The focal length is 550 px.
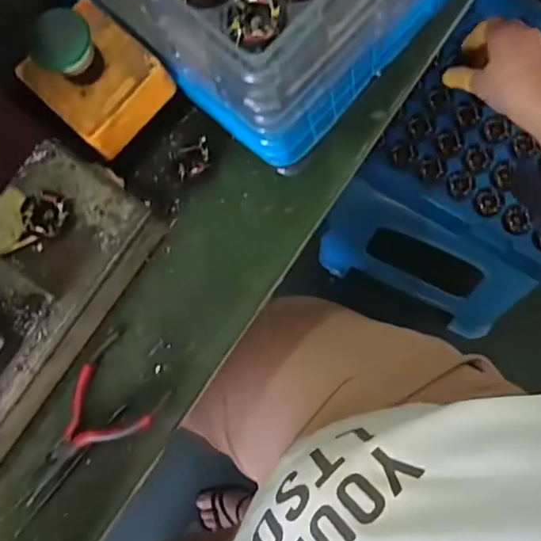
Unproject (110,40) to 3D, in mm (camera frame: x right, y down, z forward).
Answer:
(-104, -150, 365)

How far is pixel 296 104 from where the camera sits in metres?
0.33

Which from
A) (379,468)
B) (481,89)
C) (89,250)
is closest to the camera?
(379,468)

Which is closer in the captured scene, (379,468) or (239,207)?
(379,468)

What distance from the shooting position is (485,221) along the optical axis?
62.2 cm

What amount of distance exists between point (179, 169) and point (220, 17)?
127mm

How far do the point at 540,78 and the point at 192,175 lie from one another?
1.042 ft

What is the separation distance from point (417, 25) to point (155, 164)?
0.21 metres

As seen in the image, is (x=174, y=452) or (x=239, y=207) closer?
(x=239, y=207)

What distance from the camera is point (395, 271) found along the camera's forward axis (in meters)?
0.94

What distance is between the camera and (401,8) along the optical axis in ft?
1.15

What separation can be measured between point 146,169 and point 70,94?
0.256 feet

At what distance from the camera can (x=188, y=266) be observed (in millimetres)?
408

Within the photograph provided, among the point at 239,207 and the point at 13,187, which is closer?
the point at 13,187

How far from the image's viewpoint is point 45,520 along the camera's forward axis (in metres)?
0.39

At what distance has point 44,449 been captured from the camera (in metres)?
0.39

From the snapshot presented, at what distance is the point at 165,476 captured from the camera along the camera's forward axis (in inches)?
35.61

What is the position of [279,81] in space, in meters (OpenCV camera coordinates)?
(0.005, -0.101, 0.296)

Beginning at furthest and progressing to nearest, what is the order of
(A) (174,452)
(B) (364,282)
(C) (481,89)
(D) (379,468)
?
(B) (364,282) → (A) (174,452) → (C) (481,89) → (D) (379,468)

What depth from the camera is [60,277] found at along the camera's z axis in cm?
36.7

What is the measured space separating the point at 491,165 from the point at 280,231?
13.92 inches

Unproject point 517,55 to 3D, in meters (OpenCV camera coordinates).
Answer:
(0.225, -0.195, 0.496)

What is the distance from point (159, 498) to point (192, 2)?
796mm
